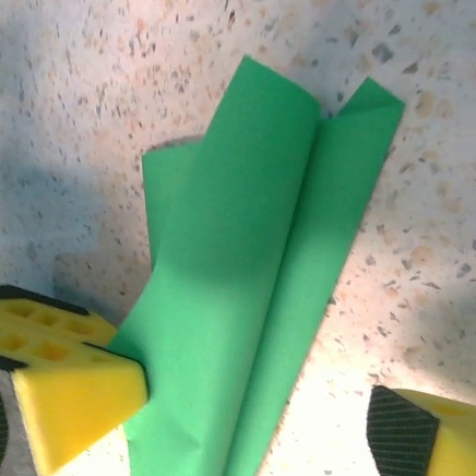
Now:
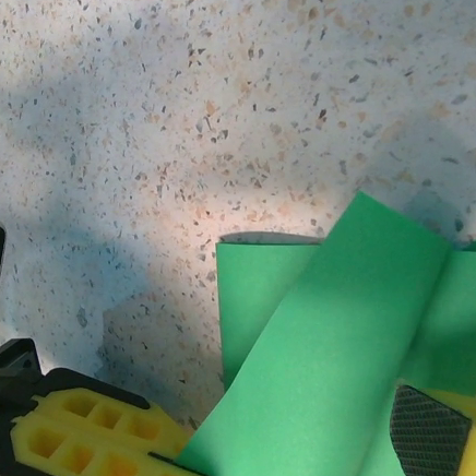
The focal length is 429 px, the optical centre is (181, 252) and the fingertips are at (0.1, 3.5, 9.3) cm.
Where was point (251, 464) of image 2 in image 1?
[172, 334]
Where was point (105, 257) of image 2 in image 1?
[52, 185]
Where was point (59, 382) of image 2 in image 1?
[3, 294]
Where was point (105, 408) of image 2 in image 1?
[45, 313]
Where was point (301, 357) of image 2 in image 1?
[207, 218]
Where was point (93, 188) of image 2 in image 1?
[40, 120]
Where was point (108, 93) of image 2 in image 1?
[52, 25]
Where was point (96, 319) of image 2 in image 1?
[44, 250]
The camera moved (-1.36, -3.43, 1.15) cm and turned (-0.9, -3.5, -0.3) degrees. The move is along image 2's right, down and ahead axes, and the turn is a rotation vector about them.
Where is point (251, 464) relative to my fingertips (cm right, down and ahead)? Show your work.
In image 1: (172, 334)
Lens distortion: small
Corrected for the turn = (172, 334) rotated by (0.9, 3.5, 0.3) degrees = (198, 327)
Shift in y = 327 - 464 = -137 px
Pixels from centre = 327 - 252 = 75 px
Depth = (focal length * move down - pixels from centre * move ahead) / shift = (429 * (-3.43) - 75 * 1.15) / (-137) = (-1471.47 - 86.25) / (-137) = -1557.72 / (-137) = 11.4 cm
Right of the camera = (x - centre x) * depth / focal length = (251 - 181) * 11.4 / 429 = 1.9 cm
Down from the camera = (y - centre y) * depth / focal length = (464 - 252) * 11.4 / 429 = 5.6 cm
From the fingertips = (right, down, depth) - fingertips = (1.9, 5.6, 11.4) - (0.1, 3.5, 9.3) = (1.8, 2.1, 2.1) cm
If I closed now, would that point be between the fingertips? no
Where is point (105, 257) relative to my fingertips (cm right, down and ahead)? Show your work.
In image 1: (52, 185)
Lens distortion: small
Corrected for the turn = (52, 185) rotated by (0.9, 3.5, 0.3) degrees = (80, 179)
Shift in y = 179 - 257 = -78 px
Pixels from centre = 179 - 252 = -73 px
Depth = (focal length * move down - pixels from centre * move ahead) / shift = (429 * (-3.43) - (-73) * 1.15) / (-78) = (-1471.47 - (-83.95)) / (-78) = -1387.52 / (-78) = 17.8 cm
Right of the camera = (x - centre x) * depth / focal length = (105 - 181) * 17.8 / 429 = -3.2 cm
Down from the camera = (y - centre y) * depth / focal length = (257 - 252) * 17.8 / 429 = 0.2 cm
From the fingertips = (right, down, depth) - fingertips = (-3.2, 0.2, 17.8) - (0.1, 3.5, 9.3) = (-3.3, -3.3, 8.5) cm
If I closed now, would that point be between the fingertips? no
